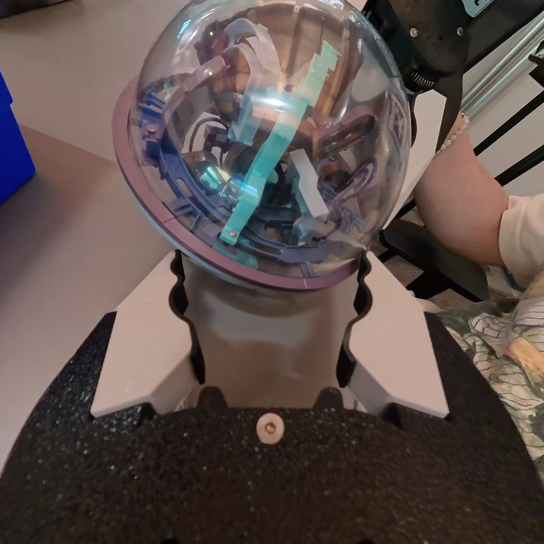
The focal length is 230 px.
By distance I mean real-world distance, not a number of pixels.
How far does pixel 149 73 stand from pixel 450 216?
378 mm

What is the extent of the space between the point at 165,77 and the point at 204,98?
18 mm

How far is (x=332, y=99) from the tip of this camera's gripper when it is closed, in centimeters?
8.6

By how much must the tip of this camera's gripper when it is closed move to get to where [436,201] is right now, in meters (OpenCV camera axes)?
(0.226, -0.083, 0.160)

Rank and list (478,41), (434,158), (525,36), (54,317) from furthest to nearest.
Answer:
(525,36) → (478,41) → (434,158) → (54,317)

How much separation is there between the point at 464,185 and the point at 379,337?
0.33 m

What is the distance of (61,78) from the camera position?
0.722ft

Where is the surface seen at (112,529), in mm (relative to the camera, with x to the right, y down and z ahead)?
(-26, 42, 38)

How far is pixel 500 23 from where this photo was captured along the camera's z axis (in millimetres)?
665

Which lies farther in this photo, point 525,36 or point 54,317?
point 525,36

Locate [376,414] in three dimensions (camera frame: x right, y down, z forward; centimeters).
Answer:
(3.0, 4.0, 6.5)

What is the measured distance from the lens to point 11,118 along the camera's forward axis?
5.35 inches

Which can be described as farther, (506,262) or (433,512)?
(506,262)

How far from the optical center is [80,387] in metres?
0.06

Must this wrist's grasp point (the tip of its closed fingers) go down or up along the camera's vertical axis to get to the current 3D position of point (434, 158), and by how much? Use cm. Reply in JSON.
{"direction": "up", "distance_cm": 12.3}

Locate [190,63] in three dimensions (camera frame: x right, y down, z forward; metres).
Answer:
(-0.031, -0.079, 0.086)

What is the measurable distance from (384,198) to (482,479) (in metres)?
0.10

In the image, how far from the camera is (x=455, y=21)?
0.16m

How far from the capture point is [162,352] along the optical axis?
71 millimetres

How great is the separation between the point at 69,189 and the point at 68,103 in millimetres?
104

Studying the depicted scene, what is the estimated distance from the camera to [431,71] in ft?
0.51

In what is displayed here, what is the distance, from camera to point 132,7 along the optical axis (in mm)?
328

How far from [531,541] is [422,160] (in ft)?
0.58

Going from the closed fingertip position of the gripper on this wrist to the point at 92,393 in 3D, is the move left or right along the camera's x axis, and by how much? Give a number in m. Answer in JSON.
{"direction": "left", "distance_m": 0.047}

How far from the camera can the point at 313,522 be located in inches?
1.51

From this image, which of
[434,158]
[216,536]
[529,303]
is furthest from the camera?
[434,158]

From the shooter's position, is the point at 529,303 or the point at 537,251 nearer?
the point at 529,303
